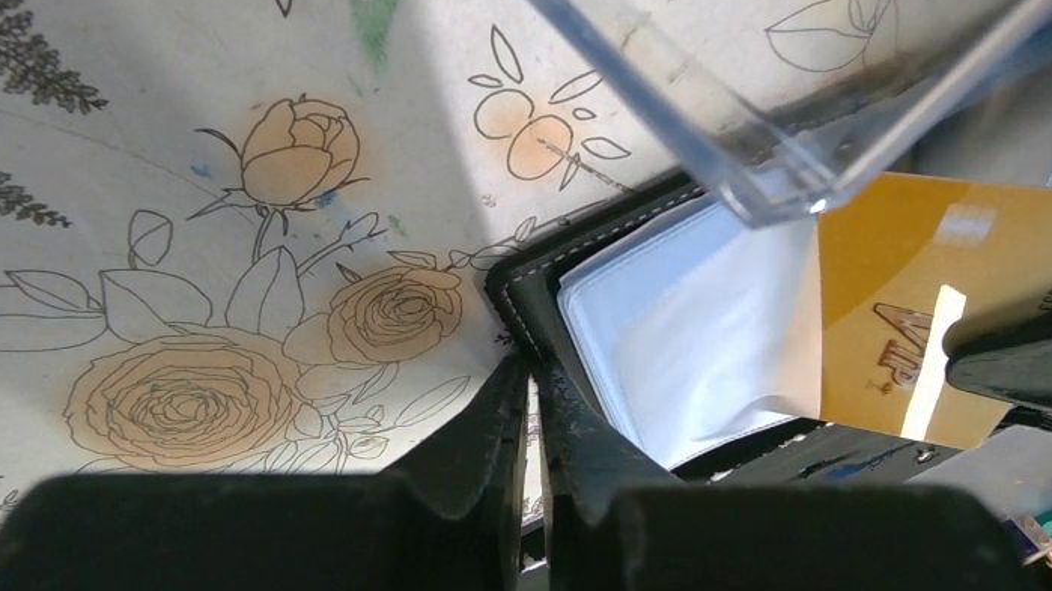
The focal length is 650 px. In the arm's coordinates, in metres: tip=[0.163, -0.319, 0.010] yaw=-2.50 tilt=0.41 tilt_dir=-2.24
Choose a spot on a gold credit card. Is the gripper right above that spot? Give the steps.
Gold credit card: at (954, 256)
Where the gripper would land: (527, 363)
Error right in the picture ≈ 0.084 m
Error up in the picture ≈ 0.030 m
Picture right, in the arm's axes = (cos(yaw), sin(yaw)) = (cos(-2.50), sin(-2.50)) = (-0.801, -0.598)
Picture up, in the arm's axes = (-sin(yaw), cos(yaw)) = (0.598, -0.801)
Move = error right · picture right + error up · picture up = 0.084 · (-0.801, -0.598) + 0.030 · (0.598, -0.801) = (-0.049, -0.074) m
Target = tip + move = (0.163, -0.319) + (-0.049, -0.074) = (0.114, -0.393) m
Length of the move = √((-0.049)² + (-0.074)²) = 0.089 m
Lined up (within 0.02 m)? 0.089 ≥ 0.02, so no
